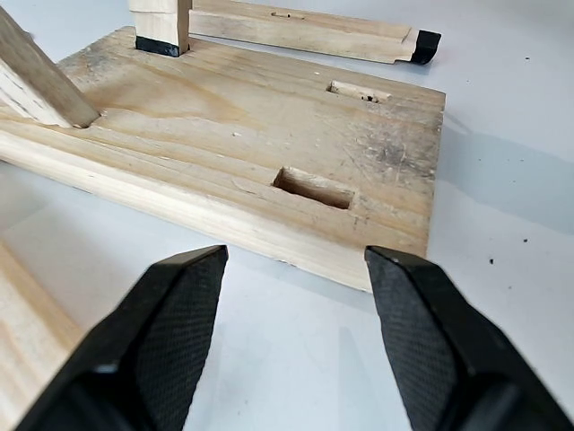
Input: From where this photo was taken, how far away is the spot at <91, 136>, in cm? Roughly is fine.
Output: 13
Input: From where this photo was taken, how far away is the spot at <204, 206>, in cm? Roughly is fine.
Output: 12
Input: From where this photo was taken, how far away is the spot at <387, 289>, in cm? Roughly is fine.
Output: 8
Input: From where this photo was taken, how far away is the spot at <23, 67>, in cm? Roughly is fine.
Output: 12
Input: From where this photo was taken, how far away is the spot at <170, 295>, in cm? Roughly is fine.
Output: 6
